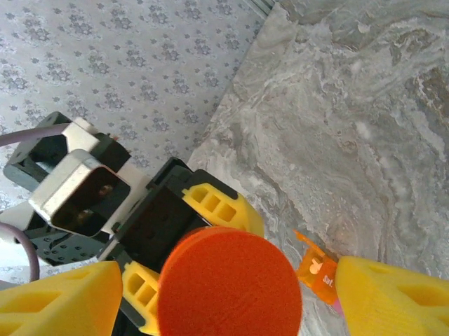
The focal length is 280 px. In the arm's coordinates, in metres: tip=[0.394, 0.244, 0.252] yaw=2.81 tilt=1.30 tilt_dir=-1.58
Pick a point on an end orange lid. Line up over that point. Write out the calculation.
End orange lid: pixel (228, 283)
Spot straight below the gripper: (228, 271)
Offset right in the image ~ 0.002 m
Offset up in the image ~ -0.005 m
Image right, in the arm's axes = (cos(yaw), sin(yaw)) = (cos(2.81), sin(2.81)) = (-0.946, 0.326)
Image up, in the arm's axes = (-sin(yaw), cos(yaw)) = (-0.326, -0.946)
Move = offset right * image right + offset up * image up = 0.002 * (-0.946, 0.326) + (-0.005) * (-0.326, -0.946) = (0.000, 0.005) m
New position = tip + move = (0.394, 0.244) + (0.000, 0.005) = (0.394, 0.249) m
Length of the move = sqrt(0.000**2 + 0.005**2) = 0.005 m
Already lined up (within 0.02 m)? 0.005 < 0.02, so yes
